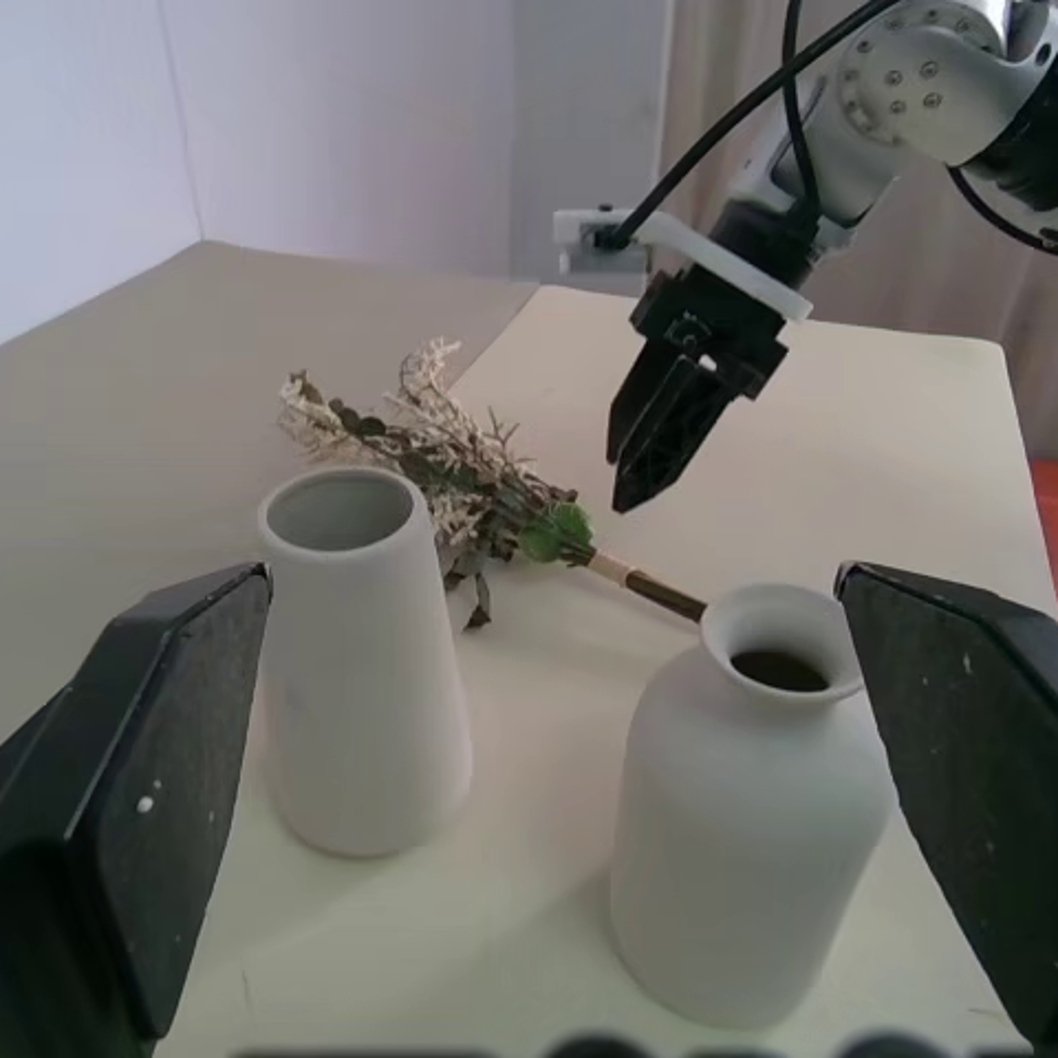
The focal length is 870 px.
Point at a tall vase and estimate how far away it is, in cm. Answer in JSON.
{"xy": [757, 783], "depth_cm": 23.6}
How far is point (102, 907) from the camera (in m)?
0.061
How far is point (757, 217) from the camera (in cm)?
36.5
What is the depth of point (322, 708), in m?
0.304
